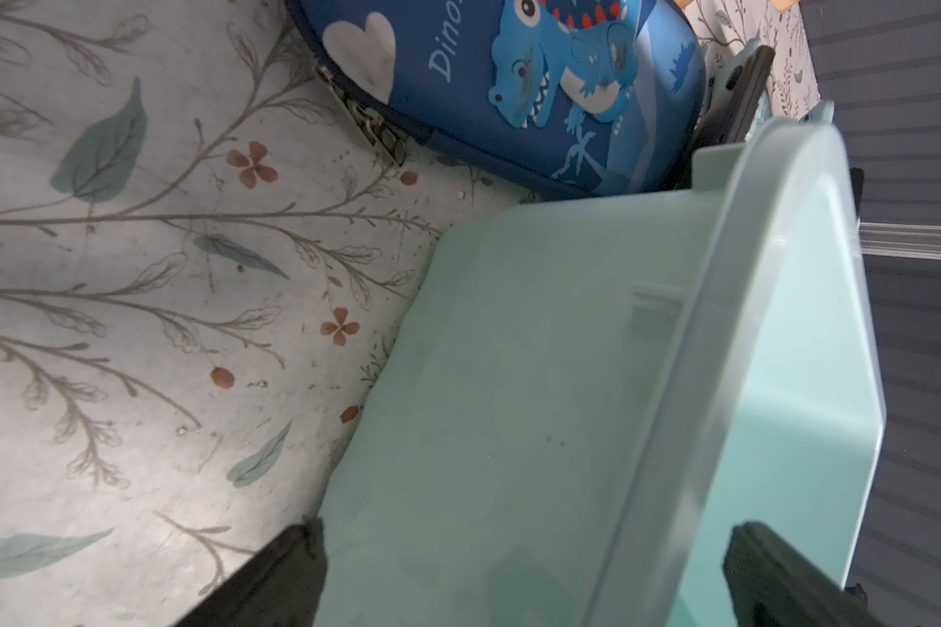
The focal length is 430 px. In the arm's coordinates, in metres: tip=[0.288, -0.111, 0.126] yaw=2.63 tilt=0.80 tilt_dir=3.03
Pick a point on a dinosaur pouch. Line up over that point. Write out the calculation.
Dinosaur pouch: pixel (505, 34)
Spot straight below the gripper: (328, 395)
Offset right in the picture ≈ 0.059 m
Offset up in the picture ≈ 0.130 m
Picture right, in the arm's axes = (cos(yaw), sin(yaw)) = (cos(2.63), sin(2.63)) = (-0.872, 0.490)
Picture up, in the arm's axes = (-sin(yaw), cos(yaw)) = (-0.490, -0.872)
Move = offset right · picture right + offset up · picture up = 0.059 · (-0.872, 0.490) + 0.130 · (-0.490, -0.872) = (-0.115, -0.084) m
Goal = tip + move = (0.288, -0.111) + (-0.115, -0.084) = (0.173, -0.195) m
Length of the move = √((-0.115)² + (-0.084)²) = 0.142 m
Lined up already (within 0.02 m)? 0.142 ≥ 0.02, so no
